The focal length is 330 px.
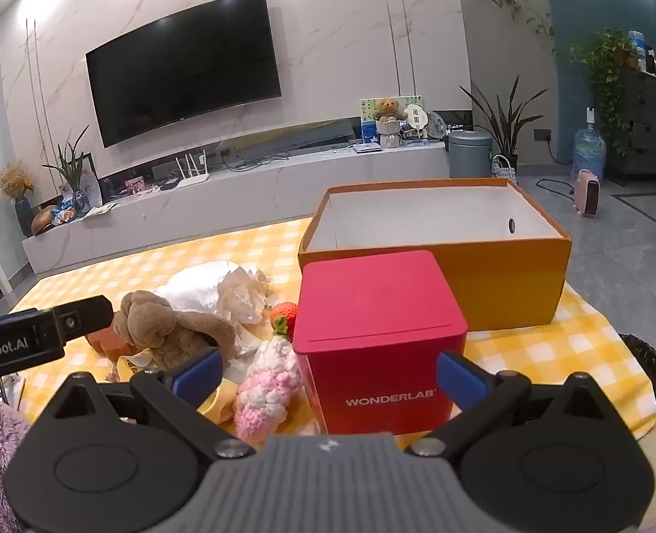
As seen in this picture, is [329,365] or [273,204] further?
[273,204]

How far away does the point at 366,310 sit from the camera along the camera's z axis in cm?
23.6

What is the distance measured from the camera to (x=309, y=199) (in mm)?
1852

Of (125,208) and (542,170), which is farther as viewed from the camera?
(542,170)

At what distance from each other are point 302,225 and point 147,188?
5.759 ft

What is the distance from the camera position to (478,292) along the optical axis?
32.7 centimetres

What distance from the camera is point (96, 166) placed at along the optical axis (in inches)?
73.47

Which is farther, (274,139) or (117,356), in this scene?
(274,139)

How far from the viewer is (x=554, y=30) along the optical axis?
4.835ft

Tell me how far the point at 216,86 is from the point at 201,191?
62.0cm

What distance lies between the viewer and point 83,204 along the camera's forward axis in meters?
1.844

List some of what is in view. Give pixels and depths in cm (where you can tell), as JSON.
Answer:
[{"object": "red WONDERLAB box", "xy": [377, 337], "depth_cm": 21.0}, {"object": "plush", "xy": [171, 324], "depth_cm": 28.9}, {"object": "open orange box", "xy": [435, 244]}]

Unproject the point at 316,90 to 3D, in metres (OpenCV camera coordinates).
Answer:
(-0.072, -1.035, 1.776)

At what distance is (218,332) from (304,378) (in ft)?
0.388

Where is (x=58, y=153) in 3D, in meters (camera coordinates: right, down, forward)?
(-2.001, -0.847, 1.756)

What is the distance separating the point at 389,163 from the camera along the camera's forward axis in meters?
1.763

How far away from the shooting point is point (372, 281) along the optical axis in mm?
267

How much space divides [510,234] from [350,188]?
264 millimetres
